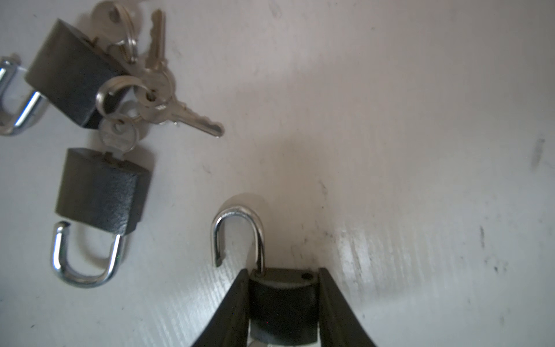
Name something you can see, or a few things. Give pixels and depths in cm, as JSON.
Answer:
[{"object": "small black padlock", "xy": [283, 303], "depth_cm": 8.0}]

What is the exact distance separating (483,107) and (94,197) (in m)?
0.176

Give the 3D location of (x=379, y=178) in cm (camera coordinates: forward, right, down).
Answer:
(9.2, 4.5, 0.4)

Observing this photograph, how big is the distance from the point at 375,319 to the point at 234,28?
14.8cm

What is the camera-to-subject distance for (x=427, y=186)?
3.62 inches

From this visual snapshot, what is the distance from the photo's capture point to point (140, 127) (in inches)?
3.55

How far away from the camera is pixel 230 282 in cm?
9.8

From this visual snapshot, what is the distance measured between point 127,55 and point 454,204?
16.0 centimetres

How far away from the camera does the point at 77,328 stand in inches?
3.97

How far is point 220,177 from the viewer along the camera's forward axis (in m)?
0.092

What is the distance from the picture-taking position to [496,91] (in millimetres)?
88

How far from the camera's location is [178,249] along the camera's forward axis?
96 millimetres

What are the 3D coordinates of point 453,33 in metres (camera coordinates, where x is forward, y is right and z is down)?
(0.086, 0.074, -0.056)

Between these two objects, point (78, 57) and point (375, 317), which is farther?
point (375, 317)

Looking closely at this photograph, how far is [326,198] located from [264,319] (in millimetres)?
55

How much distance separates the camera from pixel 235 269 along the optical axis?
0.097 metres
